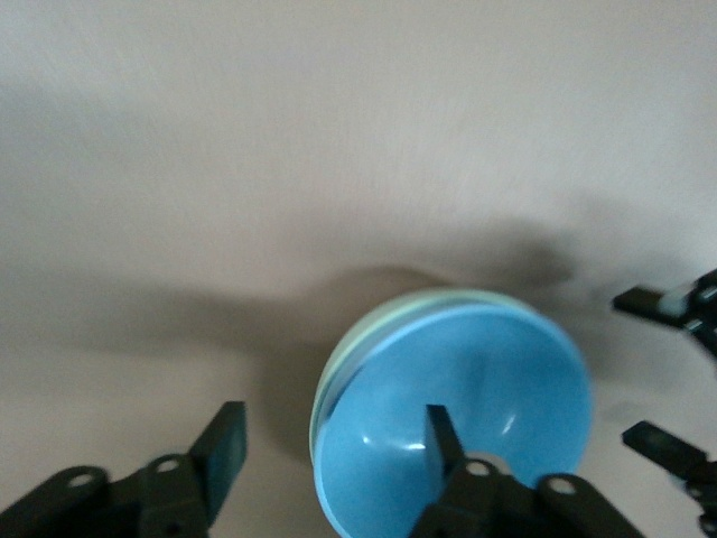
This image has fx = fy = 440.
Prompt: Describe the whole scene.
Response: A blue bowl is nested inside a pale green one on a plain, light-coloured surface. Black mechanical gripper fingers reach in from the lower left, the bottom and the right, with one fingertip over the blue bowl. Soft shadows fall across the surface around the bowls.

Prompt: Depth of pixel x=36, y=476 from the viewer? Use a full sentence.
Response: The depth of pixel x=36, y=476 is 229 millimetres.

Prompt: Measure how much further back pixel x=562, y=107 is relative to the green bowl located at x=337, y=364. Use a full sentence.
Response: Along the optical axis, pixel x=562, y=107 is offset behind the green bowl located at x=337, y=364 by 51 millimetres.

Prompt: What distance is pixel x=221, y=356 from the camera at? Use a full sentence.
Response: Pixel x=221, y=356 appears at a camera distance of 232 millimetres.

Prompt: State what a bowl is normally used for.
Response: Holding food or liquids

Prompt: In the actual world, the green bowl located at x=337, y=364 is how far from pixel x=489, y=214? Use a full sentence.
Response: The distance from the green bowl located at x=337, y=364 to pixel x=489, y=214 is 122 millimetres.

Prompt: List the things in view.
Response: Stacked bowls, black gripper fingers, pale surface

